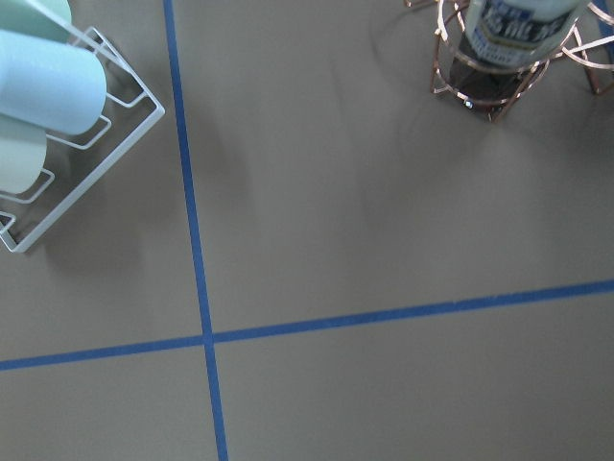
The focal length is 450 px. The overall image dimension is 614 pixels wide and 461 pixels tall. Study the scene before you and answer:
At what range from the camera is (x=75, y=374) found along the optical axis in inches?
18.36

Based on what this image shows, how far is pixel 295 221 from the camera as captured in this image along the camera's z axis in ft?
1.403

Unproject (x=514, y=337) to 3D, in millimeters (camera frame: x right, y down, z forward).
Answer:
(176, 89, 380)

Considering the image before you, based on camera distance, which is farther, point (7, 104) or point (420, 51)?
point (420, 51)

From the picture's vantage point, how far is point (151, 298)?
1.489 ft

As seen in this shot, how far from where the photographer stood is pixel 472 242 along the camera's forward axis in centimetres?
39.2

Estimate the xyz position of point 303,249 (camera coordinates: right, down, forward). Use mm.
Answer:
(-4, 15, 424)

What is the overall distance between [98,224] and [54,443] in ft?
0.769

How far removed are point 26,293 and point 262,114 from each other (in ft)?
1.059

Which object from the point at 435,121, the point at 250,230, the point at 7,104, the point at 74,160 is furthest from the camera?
the point at 74,160

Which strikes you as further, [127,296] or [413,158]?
[127,296]

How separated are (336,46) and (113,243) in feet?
0.990

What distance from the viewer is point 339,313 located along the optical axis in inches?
16.25

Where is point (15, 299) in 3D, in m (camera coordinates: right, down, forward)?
(-0.320, 0.072, 0.488)

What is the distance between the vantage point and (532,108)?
0.390 m

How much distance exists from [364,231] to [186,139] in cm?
20.5

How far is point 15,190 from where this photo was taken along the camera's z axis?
1.301 feet

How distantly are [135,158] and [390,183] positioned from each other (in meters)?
0.266

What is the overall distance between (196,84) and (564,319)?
1.343 feet

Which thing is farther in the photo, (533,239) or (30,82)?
(533,239)

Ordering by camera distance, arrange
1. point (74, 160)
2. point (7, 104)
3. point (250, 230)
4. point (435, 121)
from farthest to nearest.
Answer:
point (74, 160), point (250, 230), point (435, 121), point (7, 104)

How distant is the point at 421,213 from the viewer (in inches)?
15.88

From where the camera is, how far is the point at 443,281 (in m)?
0.395
